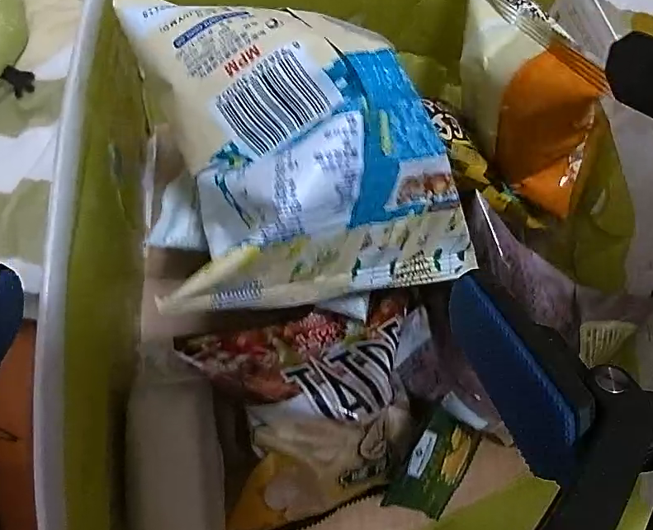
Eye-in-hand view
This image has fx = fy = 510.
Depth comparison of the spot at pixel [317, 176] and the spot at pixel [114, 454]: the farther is the spot at pixel [114, 454].
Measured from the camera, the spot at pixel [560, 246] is 272 mm away.
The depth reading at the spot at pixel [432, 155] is 147 mm.
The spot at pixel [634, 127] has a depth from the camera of 219 mm.
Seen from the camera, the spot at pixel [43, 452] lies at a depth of 121 mm.
